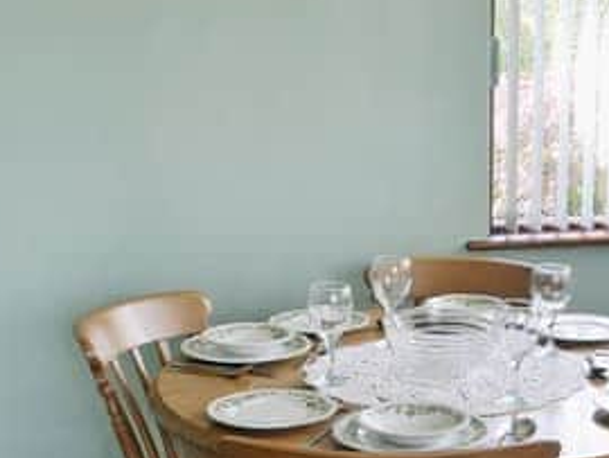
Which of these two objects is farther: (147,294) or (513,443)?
(147,294)

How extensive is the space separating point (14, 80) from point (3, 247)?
433 millimetres

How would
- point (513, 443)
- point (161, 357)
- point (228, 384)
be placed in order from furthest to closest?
point (161, 357)
point (228, 384)
point (513, 443)

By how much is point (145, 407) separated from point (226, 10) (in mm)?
1091

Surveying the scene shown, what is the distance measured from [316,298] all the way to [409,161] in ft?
3.72

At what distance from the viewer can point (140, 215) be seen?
3.49 meters

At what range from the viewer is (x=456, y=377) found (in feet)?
8.46

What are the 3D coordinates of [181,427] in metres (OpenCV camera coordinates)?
(-0.22, 0.36, 2.38)

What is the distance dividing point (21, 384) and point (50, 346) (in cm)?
13

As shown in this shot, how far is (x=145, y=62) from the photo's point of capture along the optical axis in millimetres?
3425

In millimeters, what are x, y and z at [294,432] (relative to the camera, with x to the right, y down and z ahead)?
(-17, 363, 2314)

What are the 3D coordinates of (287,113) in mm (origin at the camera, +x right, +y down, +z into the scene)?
(-44, -313, 3521)

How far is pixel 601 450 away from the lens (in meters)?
2.18

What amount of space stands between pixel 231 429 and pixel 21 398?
4.36 ft

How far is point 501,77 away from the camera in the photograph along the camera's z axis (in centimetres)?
367

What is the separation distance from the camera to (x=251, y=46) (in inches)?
137

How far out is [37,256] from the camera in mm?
3456

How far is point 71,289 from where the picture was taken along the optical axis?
3.48 metres

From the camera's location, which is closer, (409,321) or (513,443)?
(513,443)

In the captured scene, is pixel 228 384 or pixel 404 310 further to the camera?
pixel 404 310

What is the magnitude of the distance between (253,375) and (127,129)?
103 centimetres

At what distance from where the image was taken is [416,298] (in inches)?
134

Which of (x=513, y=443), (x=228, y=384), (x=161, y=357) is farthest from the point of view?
(x=161, y=357)
